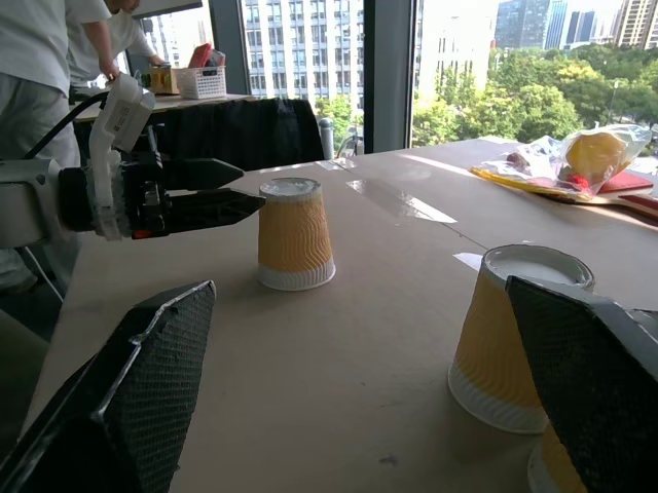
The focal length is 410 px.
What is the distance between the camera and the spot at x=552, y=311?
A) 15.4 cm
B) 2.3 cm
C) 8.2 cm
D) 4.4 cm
C)
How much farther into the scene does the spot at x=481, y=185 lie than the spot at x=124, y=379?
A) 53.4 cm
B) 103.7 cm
A)
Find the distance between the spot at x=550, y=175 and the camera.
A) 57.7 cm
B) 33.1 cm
A)
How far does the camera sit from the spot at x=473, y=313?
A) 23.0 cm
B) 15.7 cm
A)
